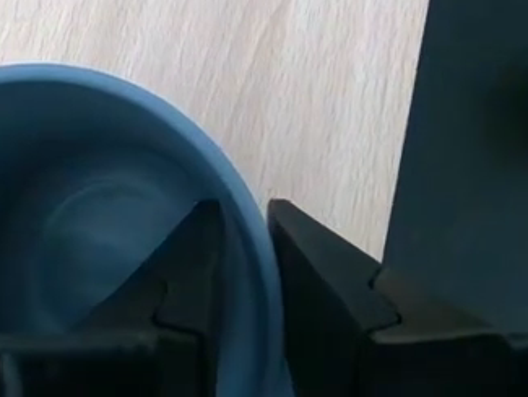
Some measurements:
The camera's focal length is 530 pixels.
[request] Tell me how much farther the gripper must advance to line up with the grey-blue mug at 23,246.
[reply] ~3.1 cm.
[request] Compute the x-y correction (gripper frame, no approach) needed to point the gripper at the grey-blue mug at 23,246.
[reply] 5.9 cm left, then 2.4 cm down.
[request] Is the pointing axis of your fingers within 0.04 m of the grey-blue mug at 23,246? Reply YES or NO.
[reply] NO.
